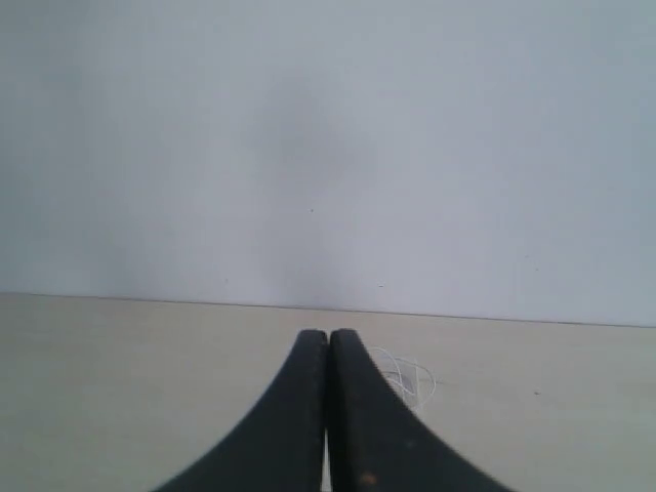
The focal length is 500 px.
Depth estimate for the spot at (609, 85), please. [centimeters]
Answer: Approximately 55.5 centimeters
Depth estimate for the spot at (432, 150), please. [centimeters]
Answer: Approximately 63.6 centimeters
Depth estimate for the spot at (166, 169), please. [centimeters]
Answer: Approximately 74.6 centimeters
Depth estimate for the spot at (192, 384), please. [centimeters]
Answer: Approximately 65.2 centimeters
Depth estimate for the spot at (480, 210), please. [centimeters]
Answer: Approximately 65.6 centimeters
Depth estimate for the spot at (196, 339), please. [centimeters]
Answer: Approximately 74.0 centimeters
